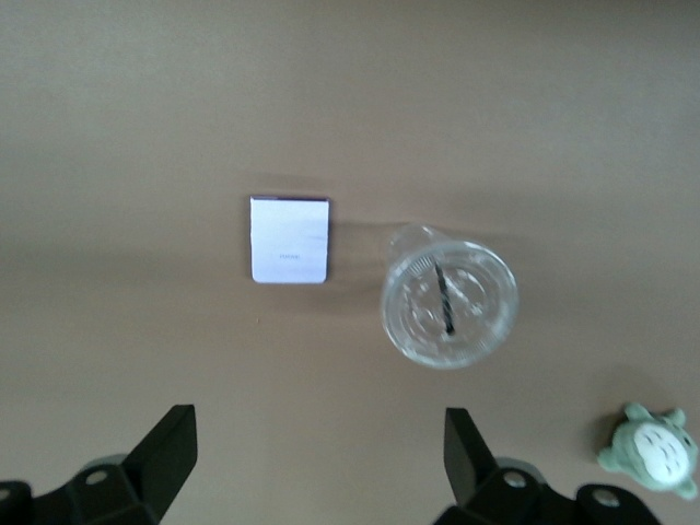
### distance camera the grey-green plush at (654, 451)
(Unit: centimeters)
47.3 cm

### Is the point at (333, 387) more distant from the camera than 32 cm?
yes

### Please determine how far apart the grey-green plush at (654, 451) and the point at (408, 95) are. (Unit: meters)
0.474 m

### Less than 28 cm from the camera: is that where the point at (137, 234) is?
no

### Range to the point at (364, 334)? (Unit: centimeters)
47.0 cm

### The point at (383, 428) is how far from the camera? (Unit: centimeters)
51.3 cm

